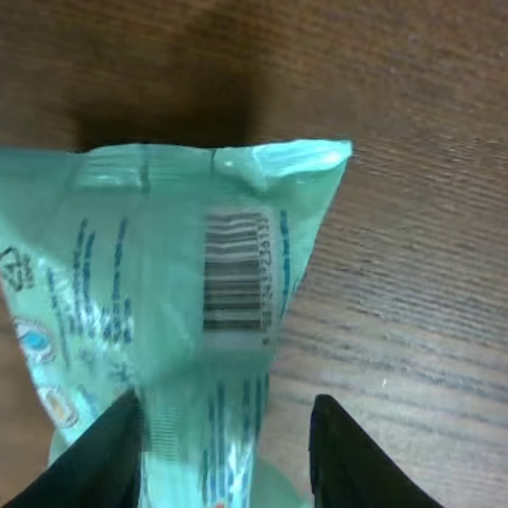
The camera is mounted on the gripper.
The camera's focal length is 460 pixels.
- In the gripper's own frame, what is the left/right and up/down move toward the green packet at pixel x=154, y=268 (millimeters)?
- Aligning the claw with the green packet at pixel x=154, y=268 in the end effector's frame takes 12 millimeters left and 32 millimeters up.
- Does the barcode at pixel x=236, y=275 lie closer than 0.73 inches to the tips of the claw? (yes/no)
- no
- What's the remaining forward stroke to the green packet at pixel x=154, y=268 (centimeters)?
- Approximately 0.5 centimeters.
